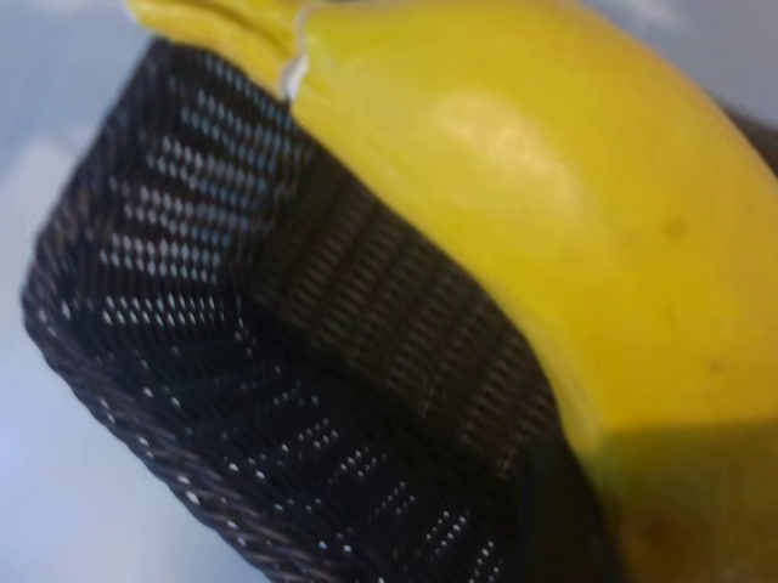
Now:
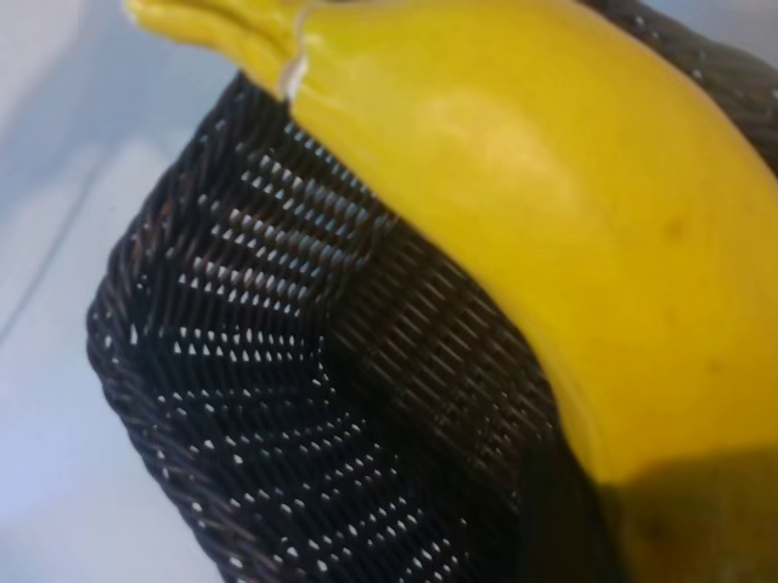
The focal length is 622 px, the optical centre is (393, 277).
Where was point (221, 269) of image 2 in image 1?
[137, 242]
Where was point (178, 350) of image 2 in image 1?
[107, 317]
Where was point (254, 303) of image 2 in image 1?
[172, 273]
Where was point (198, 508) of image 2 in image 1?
[142, 440]
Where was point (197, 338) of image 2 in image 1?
[123, 305]
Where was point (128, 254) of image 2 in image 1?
[52, 240]
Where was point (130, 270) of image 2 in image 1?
[56, 254]
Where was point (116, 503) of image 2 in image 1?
[68, 470]
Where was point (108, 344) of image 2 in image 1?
[42, 316]
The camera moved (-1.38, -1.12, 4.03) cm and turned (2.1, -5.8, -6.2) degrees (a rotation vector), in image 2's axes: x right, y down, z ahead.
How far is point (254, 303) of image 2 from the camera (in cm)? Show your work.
Match in image 1: (172, 273)
Lens distortion: small
With the camera's turn undone = (172, 273) rotated by (-2.1, 5.8, 6.2) degrees = (241, 276)
Disparity in y = 276 − 303 = -27 px
Pixels from centre = 276 − 277 = -1 px
Depth = (focal length × move down − pixels from centre × move ahead) / disparity = (622 × (-1.12) − (-1) × 4.03) / (-27) = (-696.64 − (-4.03)) / (-27) = -692.61 / (-27) = 25.7 cm
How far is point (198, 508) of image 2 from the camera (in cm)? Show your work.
Match in image 1: (142, 440)
Lens distortion: small
With the camera's turn undone = (142, 440) rotated by (-2.1, 5.8, 6.2) degrees = (194, 434)
Disparity in y = 434 − 508 = -74 px
Pixels from centre = 434 − 277 = 157 px
Depth = (focal length × move down − pixels from centre × move ahead) / disparity = (622 × (-1.12) − 157 × 4.03) / (-74) = (-696.64 − 632.71) / (-74) = -1329.35 / (-74) = 18.0 cm
